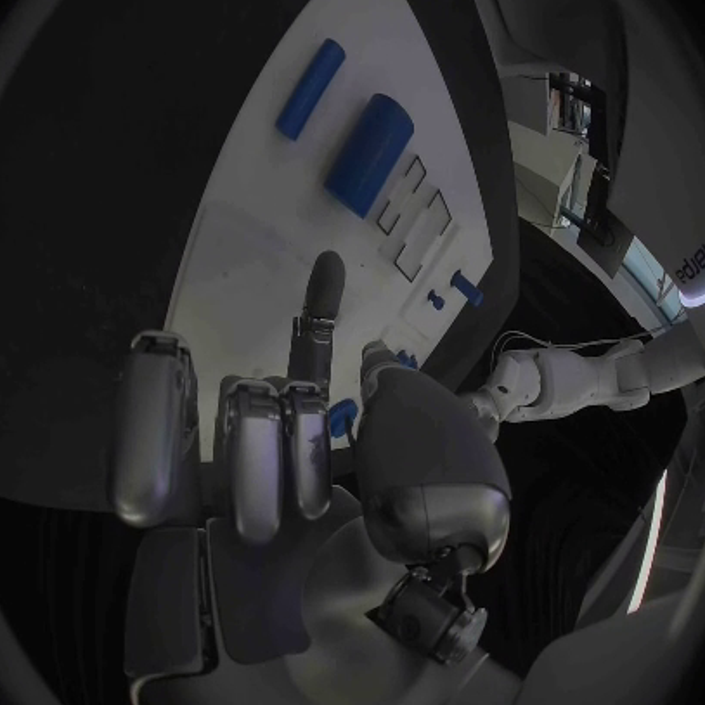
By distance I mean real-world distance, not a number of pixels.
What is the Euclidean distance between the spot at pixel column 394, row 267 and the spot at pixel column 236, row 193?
~157 millimeters
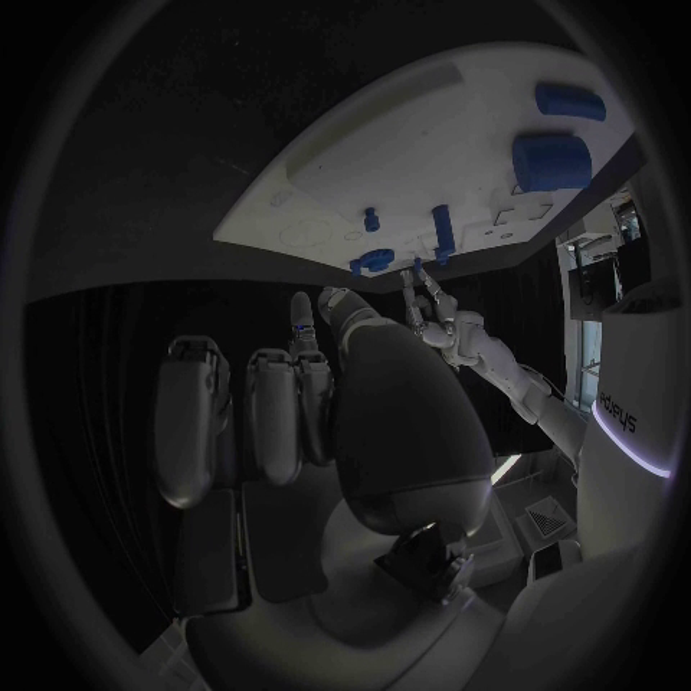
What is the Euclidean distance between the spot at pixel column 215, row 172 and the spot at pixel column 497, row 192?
~252 millimeters
